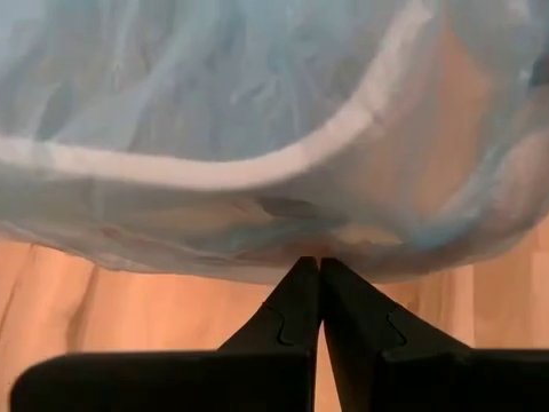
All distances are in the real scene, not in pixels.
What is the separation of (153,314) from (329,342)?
29.8 centimetres

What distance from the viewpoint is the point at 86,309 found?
1.194 ft

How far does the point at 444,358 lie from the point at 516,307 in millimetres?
320

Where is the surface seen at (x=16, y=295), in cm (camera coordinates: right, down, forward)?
(-26.3, 9.2, 38.2)

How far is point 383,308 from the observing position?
0.071m

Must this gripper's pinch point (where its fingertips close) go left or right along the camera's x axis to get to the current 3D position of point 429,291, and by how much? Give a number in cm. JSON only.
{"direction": "right", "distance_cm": 11.9}

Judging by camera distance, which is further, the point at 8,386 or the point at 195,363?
the point at 8,386

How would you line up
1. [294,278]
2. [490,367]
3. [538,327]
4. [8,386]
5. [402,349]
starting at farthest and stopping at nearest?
[8,386] > [538,327] > [294,278] > [402,349] > [490,367]

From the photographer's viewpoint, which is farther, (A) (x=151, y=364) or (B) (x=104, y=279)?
(B) (x=104, y=279)

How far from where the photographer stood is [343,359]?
0.077 m

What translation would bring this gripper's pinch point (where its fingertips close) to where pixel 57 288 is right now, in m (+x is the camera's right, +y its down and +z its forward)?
(-0.232, 0.063, 0.268)

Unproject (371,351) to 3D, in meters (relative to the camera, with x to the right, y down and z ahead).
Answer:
(0.016, 0.024, 0.061)

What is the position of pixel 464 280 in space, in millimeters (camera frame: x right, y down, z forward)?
(163, 64, 309)

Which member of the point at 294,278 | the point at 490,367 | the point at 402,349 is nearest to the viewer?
the point at 490,367

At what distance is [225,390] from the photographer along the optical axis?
35 mm

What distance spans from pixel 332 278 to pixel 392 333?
2.7 cm

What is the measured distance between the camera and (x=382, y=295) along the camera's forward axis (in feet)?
0.253

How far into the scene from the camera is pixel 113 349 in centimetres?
34.6

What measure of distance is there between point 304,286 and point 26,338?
39.2 centimetres

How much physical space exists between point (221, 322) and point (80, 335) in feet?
0.458

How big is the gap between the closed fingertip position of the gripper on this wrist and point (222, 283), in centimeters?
25.3

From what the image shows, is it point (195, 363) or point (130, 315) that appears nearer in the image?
point (195, 363)

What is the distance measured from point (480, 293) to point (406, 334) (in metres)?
0.290

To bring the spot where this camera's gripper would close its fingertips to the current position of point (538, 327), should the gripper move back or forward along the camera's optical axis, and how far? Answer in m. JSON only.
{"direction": "forward", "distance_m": 0.177}

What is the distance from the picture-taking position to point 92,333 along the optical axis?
35.5 centimetres

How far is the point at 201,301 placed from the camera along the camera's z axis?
1.135 ft

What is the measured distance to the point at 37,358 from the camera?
35.6 cm
